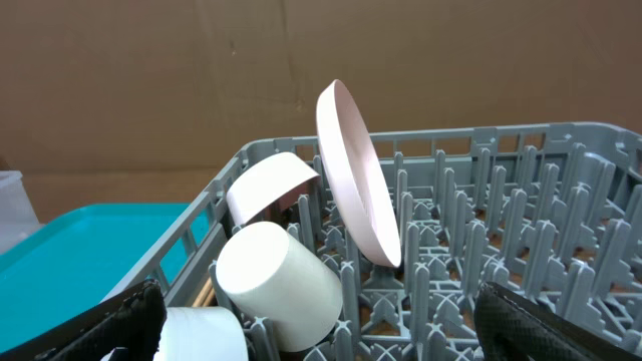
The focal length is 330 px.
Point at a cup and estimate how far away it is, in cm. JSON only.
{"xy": [282, 276], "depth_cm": 21.2}
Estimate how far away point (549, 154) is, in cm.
43.6
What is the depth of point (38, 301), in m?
0.366
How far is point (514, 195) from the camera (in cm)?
31.2
